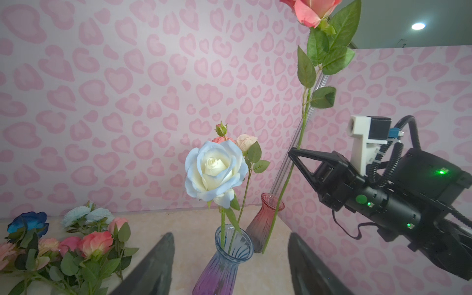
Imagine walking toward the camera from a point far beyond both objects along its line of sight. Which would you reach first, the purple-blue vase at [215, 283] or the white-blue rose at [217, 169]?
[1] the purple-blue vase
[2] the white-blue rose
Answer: [1] the purple-blue vase
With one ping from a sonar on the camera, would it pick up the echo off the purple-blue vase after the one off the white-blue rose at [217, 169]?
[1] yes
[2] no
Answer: [1] yes
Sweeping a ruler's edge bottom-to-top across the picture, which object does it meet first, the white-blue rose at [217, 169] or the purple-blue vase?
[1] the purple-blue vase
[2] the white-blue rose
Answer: [1] the purple-blue vase
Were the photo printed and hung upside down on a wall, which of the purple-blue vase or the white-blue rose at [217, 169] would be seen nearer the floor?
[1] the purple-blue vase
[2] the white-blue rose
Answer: [2] the white-blue rose
